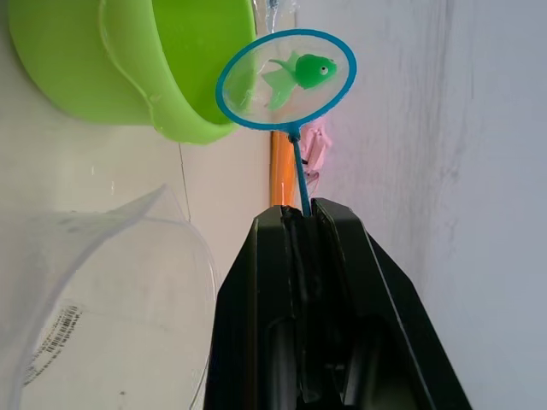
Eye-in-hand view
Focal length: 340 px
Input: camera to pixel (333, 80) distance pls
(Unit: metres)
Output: 0.170 meters
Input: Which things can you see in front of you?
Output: I can see a blue-rimmed net with a green toy fish, a light green container, a clear container with a barcode label, some orange and pink items, and my black gripper.
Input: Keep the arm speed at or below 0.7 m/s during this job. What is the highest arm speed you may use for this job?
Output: The highest arm speed I may use is 0.7 m/s.
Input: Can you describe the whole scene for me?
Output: My black gripper is holding a small blue-rimmed net with a green toy fish in it. A light green container and a clear container with a barcode label are nearby on a pale surface. Some orange and pink items can be seen behind the net.
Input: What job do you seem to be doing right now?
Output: Moving a toy fish with a net.
